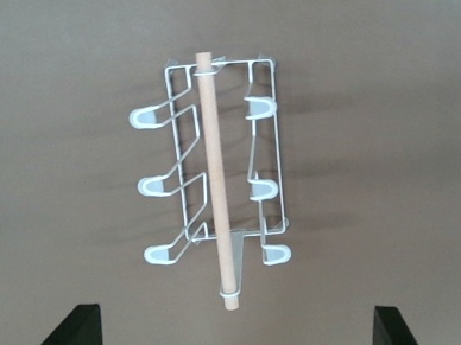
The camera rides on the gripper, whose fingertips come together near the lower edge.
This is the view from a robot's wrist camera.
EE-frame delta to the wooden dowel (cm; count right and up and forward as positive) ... (-4.1, +9.2, +25.1)
